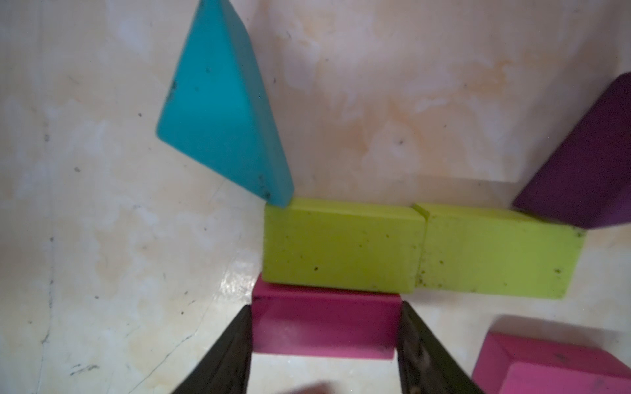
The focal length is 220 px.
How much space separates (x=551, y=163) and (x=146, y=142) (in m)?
0.165

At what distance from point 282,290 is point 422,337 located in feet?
0.172

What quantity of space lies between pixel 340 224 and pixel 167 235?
7.8 cm

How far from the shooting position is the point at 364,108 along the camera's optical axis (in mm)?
88

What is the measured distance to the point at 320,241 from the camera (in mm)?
83

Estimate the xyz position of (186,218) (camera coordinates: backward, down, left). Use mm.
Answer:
(-98, 10, 58)

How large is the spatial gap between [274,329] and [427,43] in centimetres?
12.0

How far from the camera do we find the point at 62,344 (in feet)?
0.365

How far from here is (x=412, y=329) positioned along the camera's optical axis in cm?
8.2

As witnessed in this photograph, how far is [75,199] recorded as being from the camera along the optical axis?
9.6 centimetres

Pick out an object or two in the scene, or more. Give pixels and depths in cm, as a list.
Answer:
- teal wedge [219, 112]: 6.1 cm
- magenta block [324, 327]: 8.9 cm

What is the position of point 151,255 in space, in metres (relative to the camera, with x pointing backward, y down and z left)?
(-0.101, 0.026, 0.076)

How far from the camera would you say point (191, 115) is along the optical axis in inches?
2.40

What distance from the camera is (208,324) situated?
0.355ft

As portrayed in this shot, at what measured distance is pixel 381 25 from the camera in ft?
0.270
